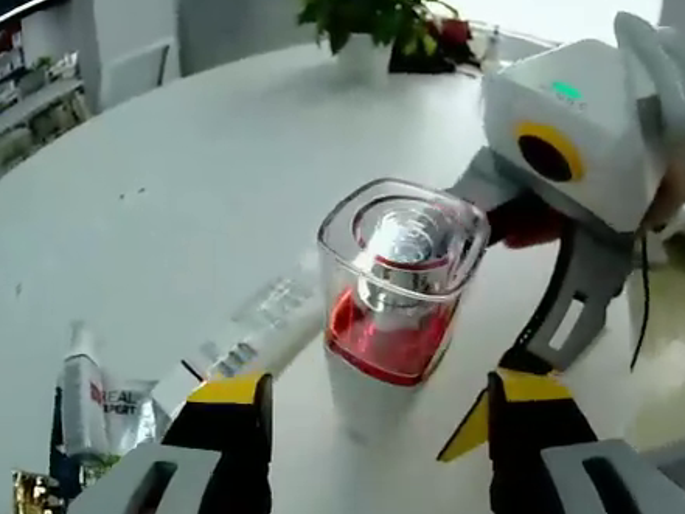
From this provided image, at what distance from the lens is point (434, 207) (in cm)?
8.8

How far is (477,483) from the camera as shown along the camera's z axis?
16.0cm

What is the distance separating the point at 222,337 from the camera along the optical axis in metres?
0.210

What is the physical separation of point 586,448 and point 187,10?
342.3cm

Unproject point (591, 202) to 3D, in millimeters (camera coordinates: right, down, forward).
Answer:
(88, -18, 91)

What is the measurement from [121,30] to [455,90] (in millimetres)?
2330

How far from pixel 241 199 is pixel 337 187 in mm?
116

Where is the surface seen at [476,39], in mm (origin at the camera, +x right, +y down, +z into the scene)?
(560, -930, 1103)

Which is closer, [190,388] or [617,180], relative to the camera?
[617,180]

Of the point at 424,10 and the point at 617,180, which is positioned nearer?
the point at 617,180

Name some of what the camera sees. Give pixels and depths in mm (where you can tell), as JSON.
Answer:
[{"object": "potted plant", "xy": [375, 0], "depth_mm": 575}, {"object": "round white table", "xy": [149, 210], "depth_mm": 357}, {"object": "gold packet", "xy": [38, 497]}, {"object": "small spray can", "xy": [79, 404]}, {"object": "white printed tube", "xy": [250, 334], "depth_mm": 214}, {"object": "white bottle", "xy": [375, 373], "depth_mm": 99}]

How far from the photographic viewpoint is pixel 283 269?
0.294m

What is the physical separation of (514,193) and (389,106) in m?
0.539

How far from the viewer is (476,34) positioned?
3.603 ft

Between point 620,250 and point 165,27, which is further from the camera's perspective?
point 165,27

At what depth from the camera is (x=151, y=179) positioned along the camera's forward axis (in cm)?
40.9

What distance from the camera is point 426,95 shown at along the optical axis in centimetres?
67.1

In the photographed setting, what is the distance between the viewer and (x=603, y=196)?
0.084 m
